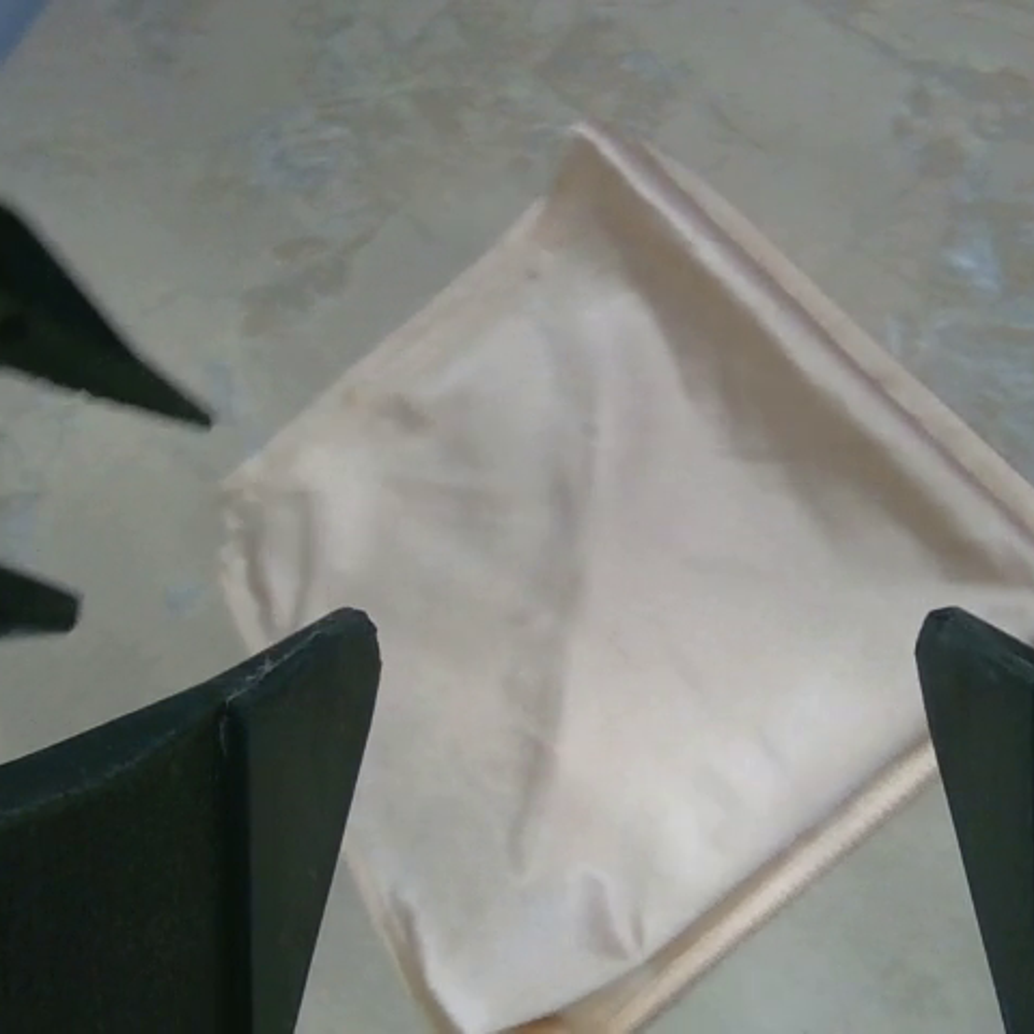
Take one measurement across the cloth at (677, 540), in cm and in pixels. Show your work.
Real size ≈ 26.1 cm
Edge pixels: (352, 862), (876, 345)
Size in the image = sqrt((876 - 352)^2 + (862 - 345)^2) = 736 px
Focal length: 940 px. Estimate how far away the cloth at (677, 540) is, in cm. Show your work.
Distance = focal length * real size / size in the image = 940 * 26.1 / 736 = 33.3 cm
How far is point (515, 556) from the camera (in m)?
0.34
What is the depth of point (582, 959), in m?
0.30
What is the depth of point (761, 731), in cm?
30.3
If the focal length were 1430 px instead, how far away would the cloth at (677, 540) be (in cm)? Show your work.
Distance = focal length * real size / size in the image = 1430 * 26.1 / 736 = 50.7 cm
